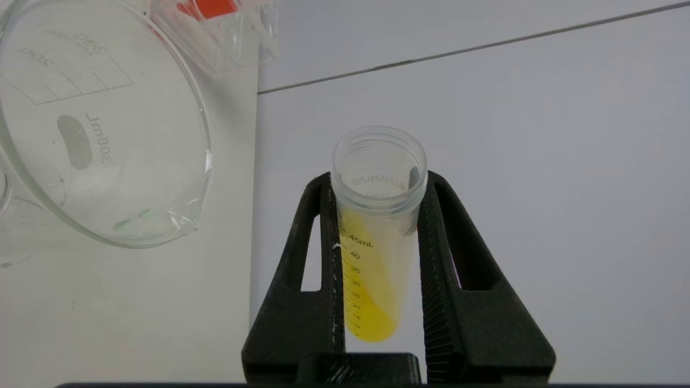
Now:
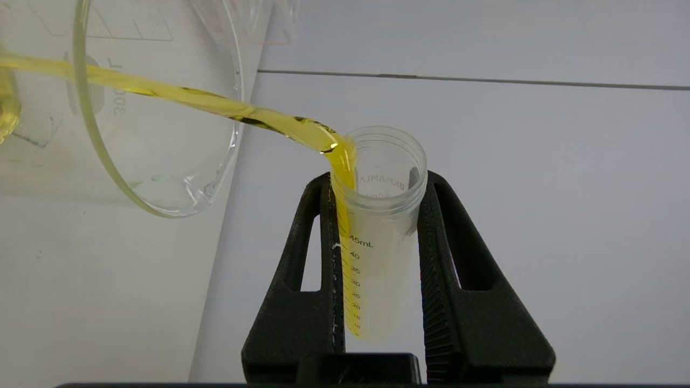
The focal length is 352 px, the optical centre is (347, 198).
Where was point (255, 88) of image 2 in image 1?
[258, 111]
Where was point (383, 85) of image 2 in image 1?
[379, 78]
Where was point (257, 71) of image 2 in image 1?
[258, 93]
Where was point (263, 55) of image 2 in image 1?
[260, 76]
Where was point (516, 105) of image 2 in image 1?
[521, 64]
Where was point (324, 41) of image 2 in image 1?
[314, 48]
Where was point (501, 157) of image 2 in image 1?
[515, 121]
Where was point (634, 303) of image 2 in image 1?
out of view
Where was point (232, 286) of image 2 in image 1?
hidden
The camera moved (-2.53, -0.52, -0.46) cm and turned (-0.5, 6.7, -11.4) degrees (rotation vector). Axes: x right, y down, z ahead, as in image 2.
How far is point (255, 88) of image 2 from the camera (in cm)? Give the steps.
In image 1: (258, 111)
Lens distortion: small
Corrected for the turn = (258, 111) rotated by (0.5, -6.7, 11.4) degrees = (233, 84)
Parallax in x = 233 - 255 = -22 px
Pixels from centre = 233 - 347 = -114 px
Depth = (focal length · move right - pixels from centre · move ahead) / parallax = (352 · (-2.53) - (-114) · (-0.46)) / (-22) = (-890.56 - 52.44) / (-22) = -943 / (-22) = 42.9 cm
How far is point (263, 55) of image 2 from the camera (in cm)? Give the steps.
In image 1: (260, 76)
Lens distortion: small
Corrected for the turn = (260, 76) rotated by (0.5, -6.7, 11.4) degrees = (242, 49)
Parallax in x = 242 - 263 = -21 px
Pixels from centre = 242 - 347 = -105 px
Depth = (focal length · move right - pixels from centre · move ahead) / parallax = (352 · (-2.53) - (-105) · (-0.46)) / (-21) = (-890.56 - 48.3) / (-21) = -938.86 / (-21) = 44.7 cm
